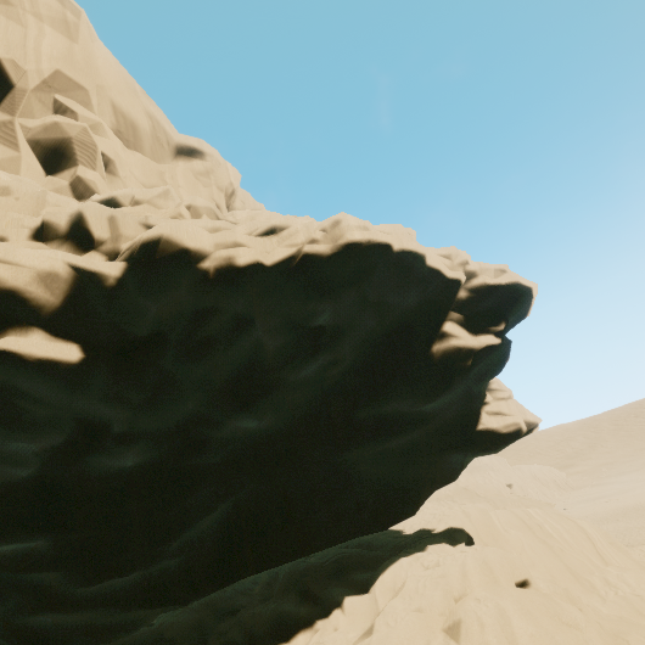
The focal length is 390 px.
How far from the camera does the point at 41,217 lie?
28.0 ft

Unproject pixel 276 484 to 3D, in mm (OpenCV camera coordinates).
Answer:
(-1310, 4697, 11026)

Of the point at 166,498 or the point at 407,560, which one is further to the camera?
the point at 407,560

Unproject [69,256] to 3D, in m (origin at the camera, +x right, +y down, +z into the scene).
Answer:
(-4.20, -1.09, 6.54)

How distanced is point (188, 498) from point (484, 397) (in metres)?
9.72

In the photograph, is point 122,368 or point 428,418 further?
point 428,418

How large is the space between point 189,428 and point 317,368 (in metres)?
3.49

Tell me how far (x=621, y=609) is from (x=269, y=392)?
1254cm

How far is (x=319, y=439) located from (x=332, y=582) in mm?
4314

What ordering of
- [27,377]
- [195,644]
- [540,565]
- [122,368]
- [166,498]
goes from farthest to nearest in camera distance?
[540,565] → [195,644] → [166,498] → [122,368] → [27,377]

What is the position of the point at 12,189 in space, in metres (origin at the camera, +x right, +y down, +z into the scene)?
(-7.79, -3.34, 9.97)

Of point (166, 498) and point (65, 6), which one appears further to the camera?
point (65, 6)

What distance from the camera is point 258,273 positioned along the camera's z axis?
8034mm

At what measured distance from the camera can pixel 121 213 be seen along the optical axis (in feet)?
28.2

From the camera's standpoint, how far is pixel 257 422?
34.2 feet

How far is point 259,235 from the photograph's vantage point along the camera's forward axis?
8674 millimetres

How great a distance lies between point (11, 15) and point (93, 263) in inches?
798

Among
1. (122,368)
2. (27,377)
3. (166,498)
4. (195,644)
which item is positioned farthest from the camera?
(195,644)

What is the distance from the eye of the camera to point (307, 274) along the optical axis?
845cm

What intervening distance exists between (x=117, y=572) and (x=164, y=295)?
20.3ft

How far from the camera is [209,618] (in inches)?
445

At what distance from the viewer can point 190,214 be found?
12.8 metres

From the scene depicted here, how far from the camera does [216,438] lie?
9.98m
